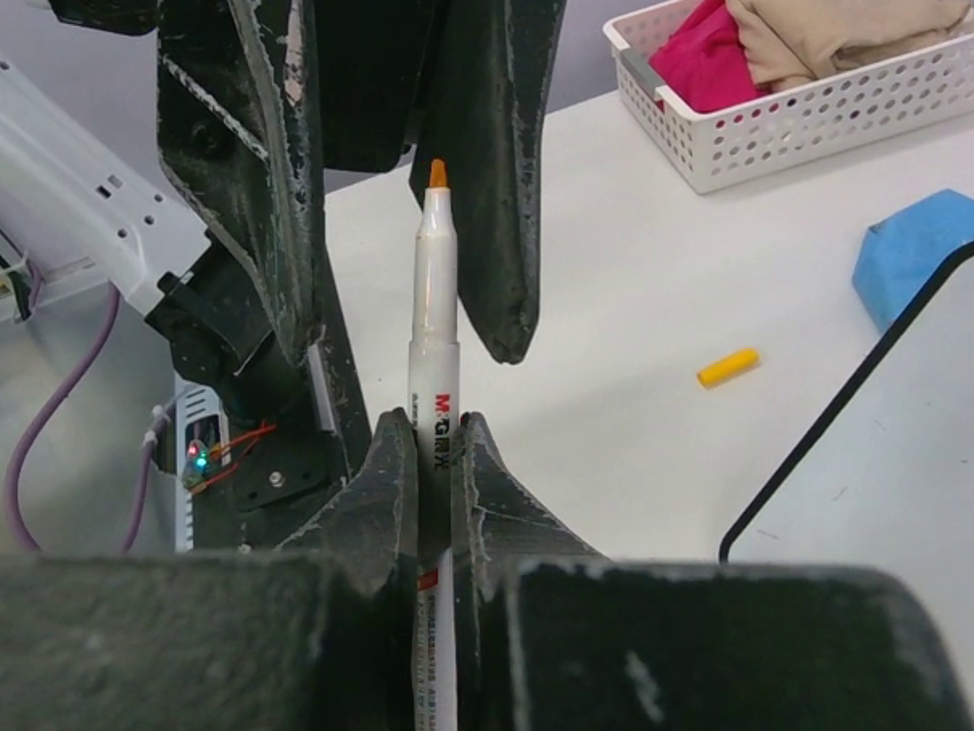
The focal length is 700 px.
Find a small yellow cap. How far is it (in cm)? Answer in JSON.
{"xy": [738, 361], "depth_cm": 47.4}
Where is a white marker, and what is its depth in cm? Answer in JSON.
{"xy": [433, 348], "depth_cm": 13.0}
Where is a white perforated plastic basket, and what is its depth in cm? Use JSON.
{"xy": [860, 107], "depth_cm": 56.2}
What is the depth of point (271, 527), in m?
0.471
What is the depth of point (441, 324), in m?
0.130
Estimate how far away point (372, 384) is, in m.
0.550
